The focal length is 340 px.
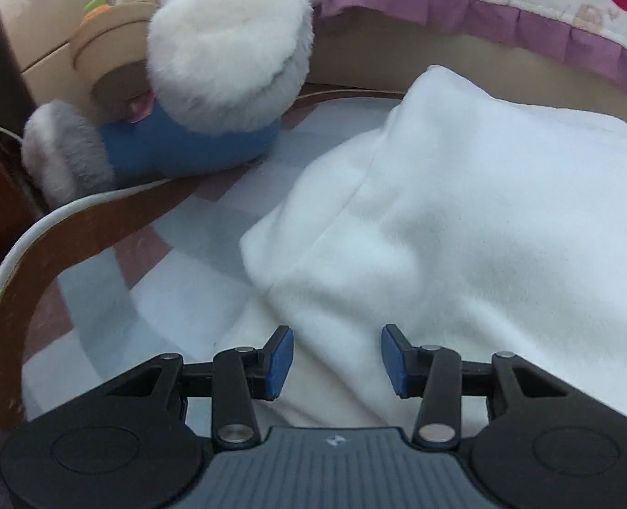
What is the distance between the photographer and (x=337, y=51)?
0.38 m

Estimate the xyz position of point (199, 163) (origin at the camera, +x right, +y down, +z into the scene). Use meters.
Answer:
(-0.108, -0.086, 0.304)

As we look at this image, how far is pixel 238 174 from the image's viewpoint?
349 millimetres

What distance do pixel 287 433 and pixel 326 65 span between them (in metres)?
0.45

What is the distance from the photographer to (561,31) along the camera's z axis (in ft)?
0.75

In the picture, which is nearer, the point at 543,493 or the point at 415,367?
the point at 543,493

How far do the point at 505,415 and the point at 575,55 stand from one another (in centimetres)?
38.9

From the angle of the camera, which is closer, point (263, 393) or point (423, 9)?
point (263, 393)

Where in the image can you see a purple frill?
[559, 34]

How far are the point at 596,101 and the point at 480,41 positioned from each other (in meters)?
0.15

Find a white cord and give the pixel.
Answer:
[17,255]

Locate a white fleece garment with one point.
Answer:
(490,227)

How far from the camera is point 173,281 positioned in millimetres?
272

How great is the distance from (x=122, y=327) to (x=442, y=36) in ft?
1.42

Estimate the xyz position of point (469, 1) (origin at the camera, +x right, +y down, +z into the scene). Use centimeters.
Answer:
(16.2, -27.5, 26.3)

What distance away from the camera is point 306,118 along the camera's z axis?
0.40 metres

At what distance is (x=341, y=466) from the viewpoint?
0.05 meters

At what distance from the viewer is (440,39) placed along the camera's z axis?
0.31 meters

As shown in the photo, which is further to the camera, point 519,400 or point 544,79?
point 544,79

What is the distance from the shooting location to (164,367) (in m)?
0.09
